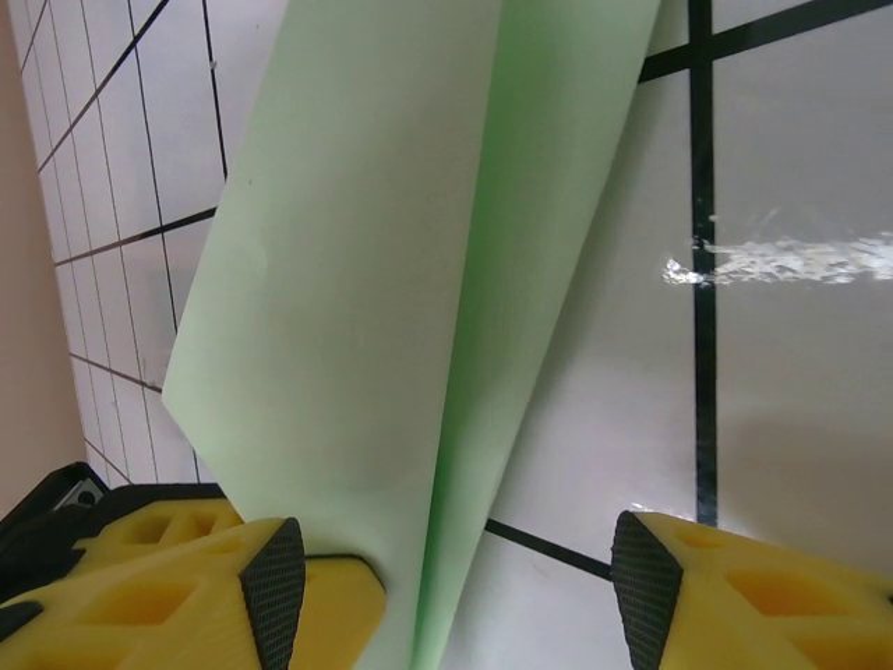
Q1. Lateral offset direction of the pale green paper at (568, 55) relative to the TCP: left or right?
A1. right

Q2. gripper cam: up or down to line up with the pale green paper at (568, 55)?
A2. up

Q3. How much further along its pointing direction must the tool tip go to reach the level of the pale green paper at (568, 55) in millimeters?
A3. 47

